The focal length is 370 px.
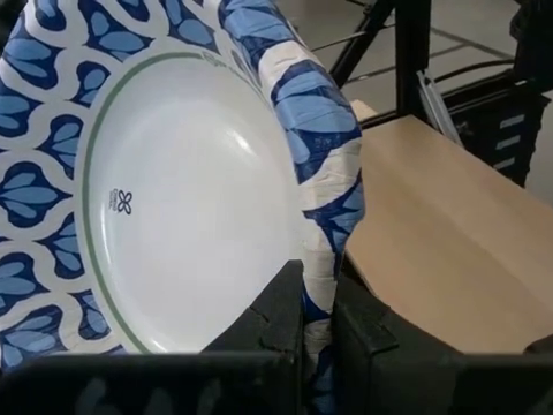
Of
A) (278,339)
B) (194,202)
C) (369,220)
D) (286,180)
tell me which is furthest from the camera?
(369,220)

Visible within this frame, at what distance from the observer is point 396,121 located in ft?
1.772

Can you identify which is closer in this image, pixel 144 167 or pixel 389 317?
pixel 389 317

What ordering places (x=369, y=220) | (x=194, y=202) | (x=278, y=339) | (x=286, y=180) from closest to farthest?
(x=278, y=339) < (x=286, y=180) < (x=194, y=202) < (x=369, y=220)

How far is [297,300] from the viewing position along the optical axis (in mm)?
78

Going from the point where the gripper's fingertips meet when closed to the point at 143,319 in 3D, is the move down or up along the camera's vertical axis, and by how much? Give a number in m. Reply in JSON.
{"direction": "down", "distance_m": 0.032}

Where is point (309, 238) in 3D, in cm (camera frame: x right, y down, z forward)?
(0.7, 0.7, 8.0)

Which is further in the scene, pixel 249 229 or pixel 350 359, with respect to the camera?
pixel 249 229

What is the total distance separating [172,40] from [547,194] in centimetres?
170.0

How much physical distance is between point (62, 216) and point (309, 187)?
14.7 cm

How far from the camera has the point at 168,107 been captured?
0.525 ft

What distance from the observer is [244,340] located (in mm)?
61

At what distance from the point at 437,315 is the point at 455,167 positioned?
0.672 ft

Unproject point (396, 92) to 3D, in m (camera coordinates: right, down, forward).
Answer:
(0.174, -0.166, 0.543)

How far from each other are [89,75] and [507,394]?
0.179 metres

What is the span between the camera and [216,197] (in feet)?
0.490

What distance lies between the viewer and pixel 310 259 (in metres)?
0.080

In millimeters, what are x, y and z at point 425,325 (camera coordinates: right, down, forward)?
(118, 94, 295)

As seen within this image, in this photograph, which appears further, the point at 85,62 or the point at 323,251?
the point at 85,62

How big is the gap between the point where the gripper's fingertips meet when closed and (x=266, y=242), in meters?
0.028

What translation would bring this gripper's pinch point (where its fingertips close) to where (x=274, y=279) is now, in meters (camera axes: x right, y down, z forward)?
(-0.010, -0.003, -0.018)

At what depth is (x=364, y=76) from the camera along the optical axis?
8.777ft

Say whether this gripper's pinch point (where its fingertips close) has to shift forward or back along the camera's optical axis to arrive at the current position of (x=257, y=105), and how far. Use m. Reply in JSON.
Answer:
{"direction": "forward", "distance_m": 0.020}

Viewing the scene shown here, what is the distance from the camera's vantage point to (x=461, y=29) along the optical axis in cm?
284.3

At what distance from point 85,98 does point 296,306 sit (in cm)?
14.5

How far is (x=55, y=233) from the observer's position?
0.175 metres

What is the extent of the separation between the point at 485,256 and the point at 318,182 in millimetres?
315
